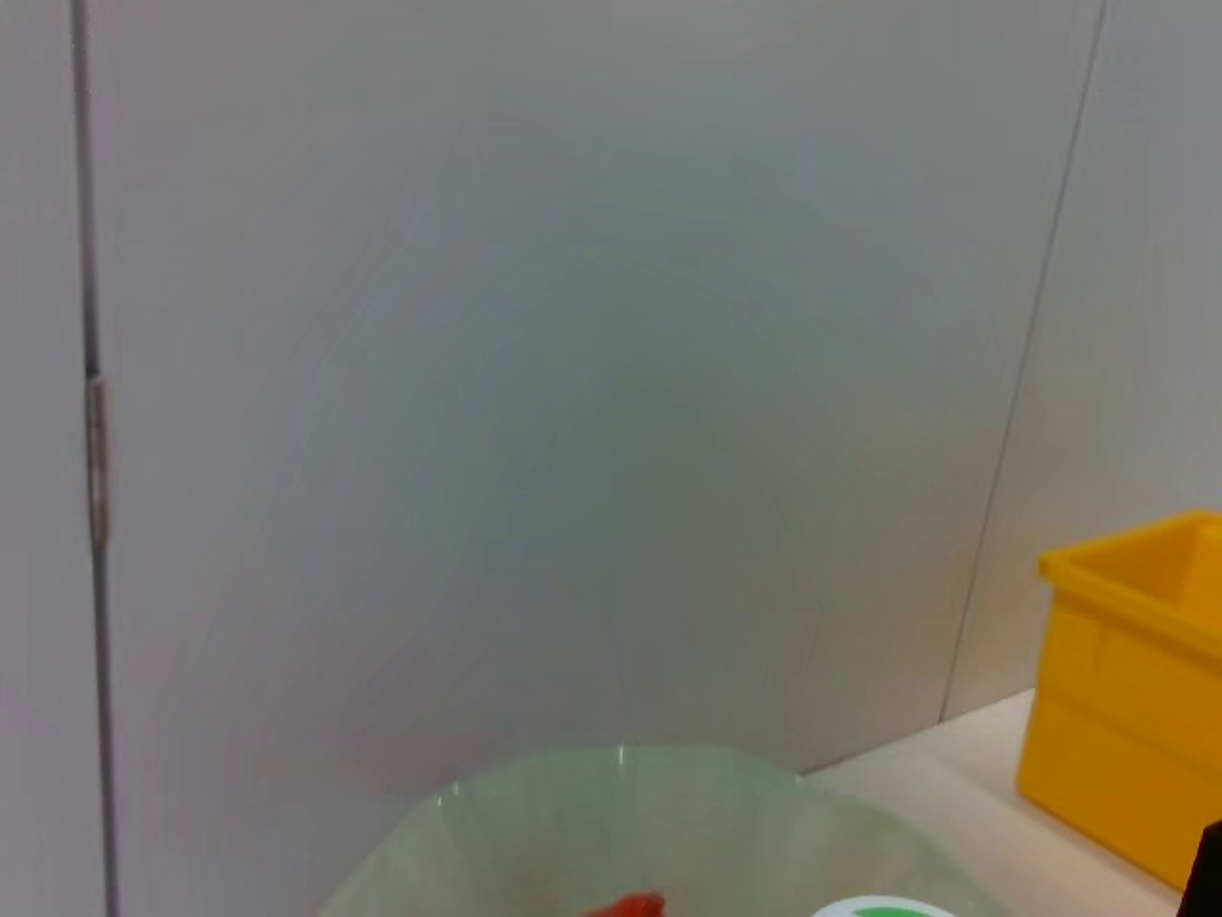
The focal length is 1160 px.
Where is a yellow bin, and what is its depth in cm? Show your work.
Location: (1137, 669)
Endpoints: (1119, 533), (1119, 856)
Span in the image = 856 - 533 = 323 px
Physical span ≈ 13.9 cm
Depth = focal length · physical span / span in the image = 1160 · 13.9 / 323 = 49.9 cm
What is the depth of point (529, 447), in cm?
37.5
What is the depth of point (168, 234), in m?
0.29
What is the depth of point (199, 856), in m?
0.35
